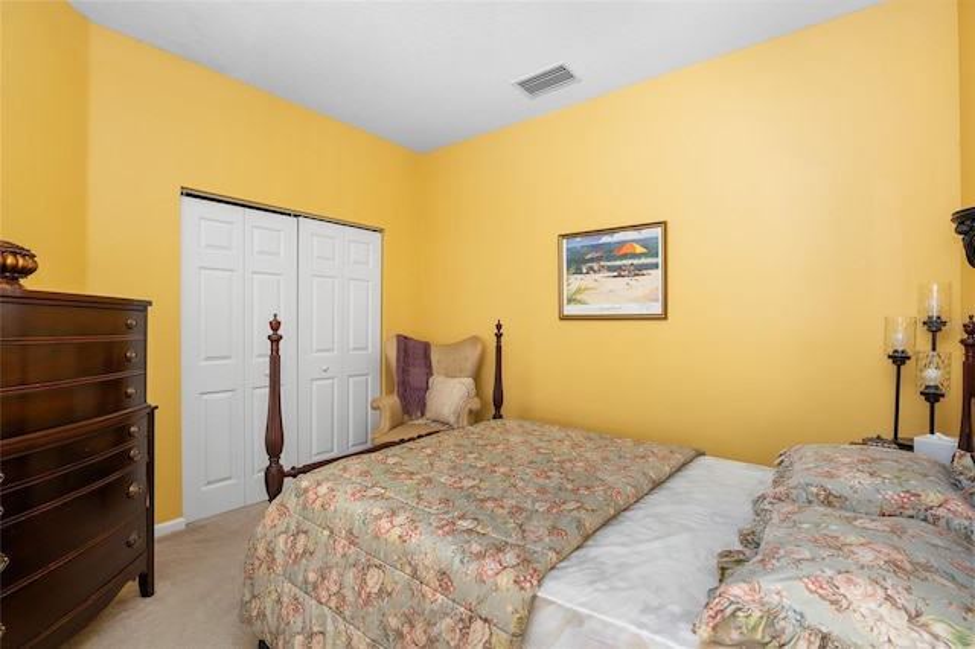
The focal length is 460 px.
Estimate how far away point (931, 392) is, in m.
2.141
